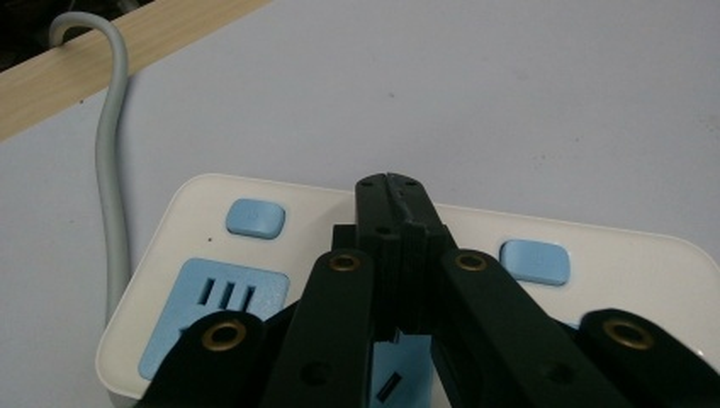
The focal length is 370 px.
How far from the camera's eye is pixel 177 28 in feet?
0.818

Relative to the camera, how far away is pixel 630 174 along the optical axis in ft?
0.493

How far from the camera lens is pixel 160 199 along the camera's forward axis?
0.159 meters

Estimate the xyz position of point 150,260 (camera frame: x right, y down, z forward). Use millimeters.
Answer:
(-65, 17, 113)

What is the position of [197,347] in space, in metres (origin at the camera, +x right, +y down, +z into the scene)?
(-0.024, 0.021, 0.054)

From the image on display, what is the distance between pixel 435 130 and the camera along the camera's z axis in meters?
0.168

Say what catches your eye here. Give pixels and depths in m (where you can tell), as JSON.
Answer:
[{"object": "light blue socket panel", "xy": [223, 294], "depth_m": 0.106}, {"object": "grey cable", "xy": [111, 160]}, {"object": "white power strip", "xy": [595, 255], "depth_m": 0.104}]

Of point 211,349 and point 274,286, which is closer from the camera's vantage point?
point 211,349

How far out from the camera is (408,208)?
0.292 feet

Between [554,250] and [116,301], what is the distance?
147mm

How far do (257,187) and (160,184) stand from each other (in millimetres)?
67

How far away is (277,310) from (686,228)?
5.94 inches

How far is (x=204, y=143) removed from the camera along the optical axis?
173 millimetres

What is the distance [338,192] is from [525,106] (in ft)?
0.352

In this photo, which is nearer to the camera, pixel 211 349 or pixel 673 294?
pixel 211 349

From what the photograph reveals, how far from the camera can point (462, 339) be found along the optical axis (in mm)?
65

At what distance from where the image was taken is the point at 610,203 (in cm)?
14.4

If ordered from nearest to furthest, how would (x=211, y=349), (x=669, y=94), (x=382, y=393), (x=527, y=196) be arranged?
1. (x=211, y=349)
2. (x=382, y=393)
3. (x=527, y=196)
4. (x=669, y=94)
